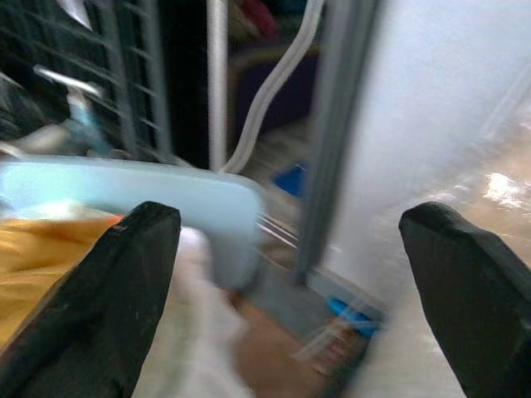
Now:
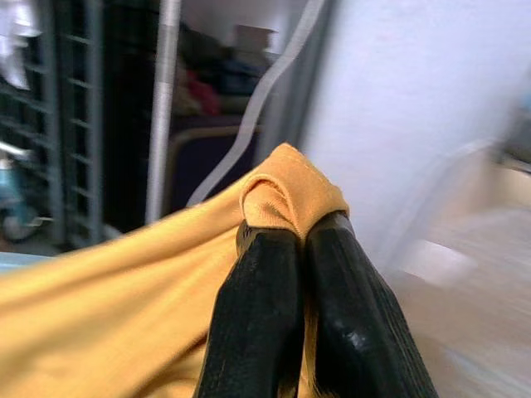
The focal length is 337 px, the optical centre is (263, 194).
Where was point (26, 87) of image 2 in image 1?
[89, 21]
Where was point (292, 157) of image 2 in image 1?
moved
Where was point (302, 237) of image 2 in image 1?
moved
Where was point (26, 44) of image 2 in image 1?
out of view
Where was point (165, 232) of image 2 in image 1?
moved
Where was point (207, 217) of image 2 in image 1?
moved
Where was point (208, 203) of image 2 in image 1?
moved
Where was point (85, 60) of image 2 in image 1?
out of view
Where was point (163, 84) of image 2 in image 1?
[216, 1]
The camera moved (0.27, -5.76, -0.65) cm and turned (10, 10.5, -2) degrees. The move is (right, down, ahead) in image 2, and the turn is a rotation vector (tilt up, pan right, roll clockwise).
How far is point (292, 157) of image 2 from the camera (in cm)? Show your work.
In image 1: it moved, so can't triangulate
Depth by eye ≈ 8.9 cm
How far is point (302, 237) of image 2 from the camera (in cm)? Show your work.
In image 1: it moved, so can't triangulate
Depth by eye ≈ 7.4 cm
